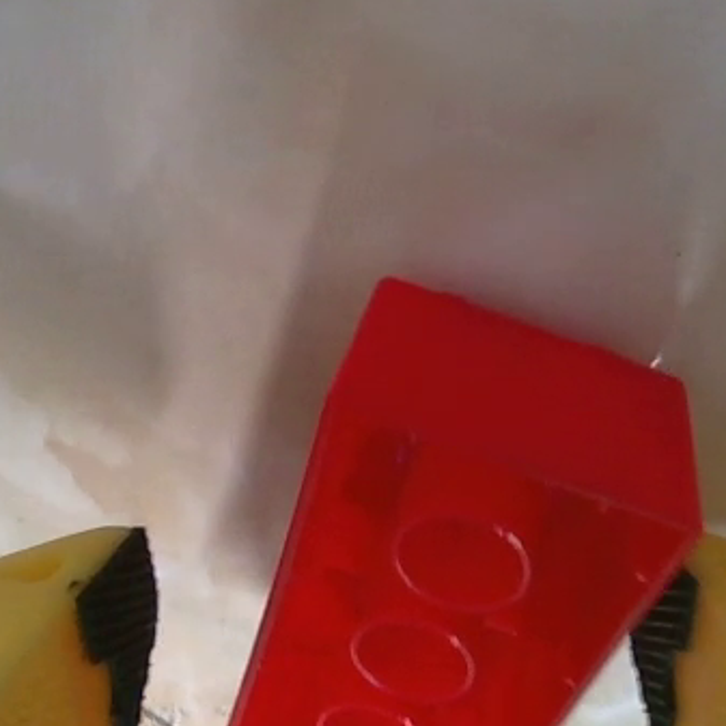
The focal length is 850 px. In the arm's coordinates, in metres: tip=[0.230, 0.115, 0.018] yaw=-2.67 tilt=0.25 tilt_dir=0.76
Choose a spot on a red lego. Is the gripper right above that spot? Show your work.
Red lego: pixel (496, 520)
Going straight down, the gripper lands at: (393, 568)
Gap right in the image: about 0.011 m
Gap up in the image: about 0.022 m
Image right, in the arm's axes = (cos(yaw), sin(yaw)) = (cos(-2.67), sin(-2.67)) = (-0.891, -0.454)
Image up, in the arm's axes = (-sin(yaw), cos(yaw)) = (0.454, -0.891)
Move = gap right * image right + gap up * image up = 0.011 * (-0.891, -0.454) + 0.022 * (0.454, -0.891) = (0.000, -0.025) m
New position = tip + move = (0.230, 0.115) + (0.000, -0.025) = (0.230, 0.090) m
Distance to move = sqrt(0.000^2 + (-0.025)^2) = 0.025 m
Lined up (within 0.02 m)? 0.025 >= 0.02, so no
